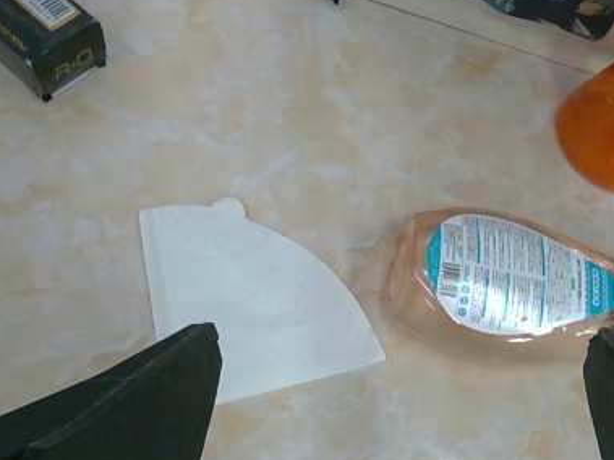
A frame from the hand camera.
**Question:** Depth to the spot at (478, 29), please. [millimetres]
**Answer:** approximately 471 millimetres

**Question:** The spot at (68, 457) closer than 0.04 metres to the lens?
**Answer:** nope

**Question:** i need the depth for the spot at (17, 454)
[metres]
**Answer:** approximately 0.080 metres

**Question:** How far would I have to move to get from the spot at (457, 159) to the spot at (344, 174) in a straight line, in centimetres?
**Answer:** approximately 8.1 centimetres

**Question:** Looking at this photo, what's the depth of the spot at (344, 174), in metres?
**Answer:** approximately 0.403 metres

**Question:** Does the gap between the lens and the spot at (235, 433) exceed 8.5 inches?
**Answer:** yep

